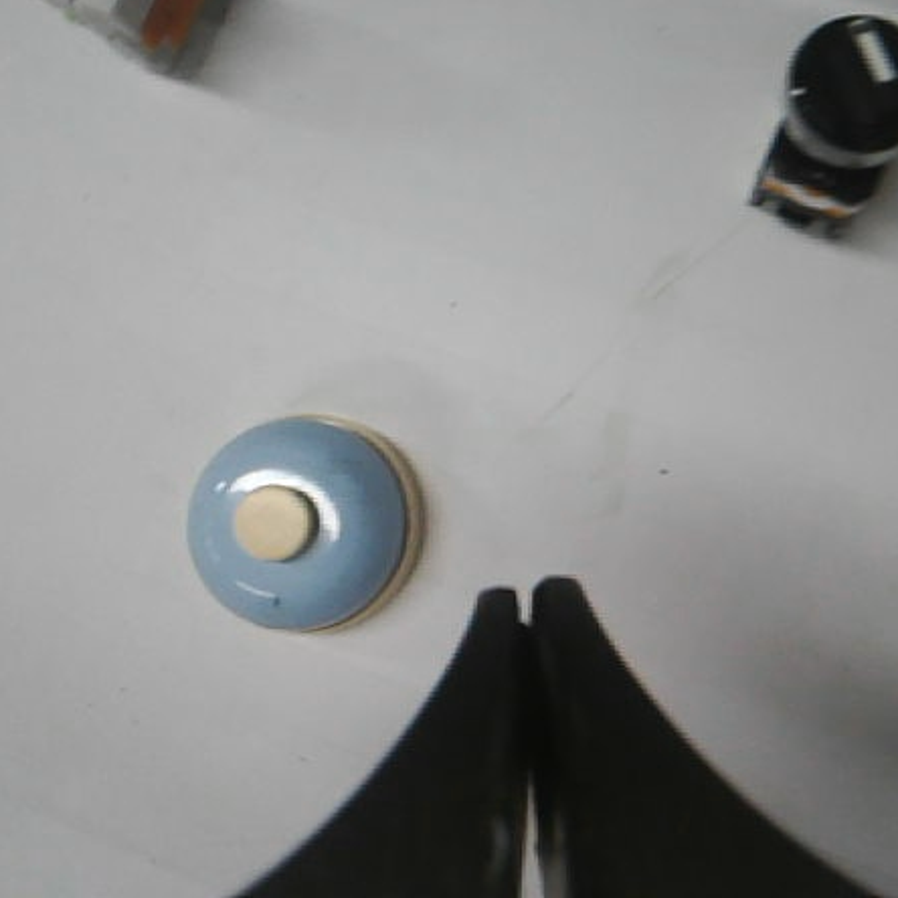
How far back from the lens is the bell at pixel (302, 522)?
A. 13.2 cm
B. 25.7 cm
B. 25.7 cm
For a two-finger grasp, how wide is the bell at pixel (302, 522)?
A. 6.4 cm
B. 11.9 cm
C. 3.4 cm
A. 6.4 cm
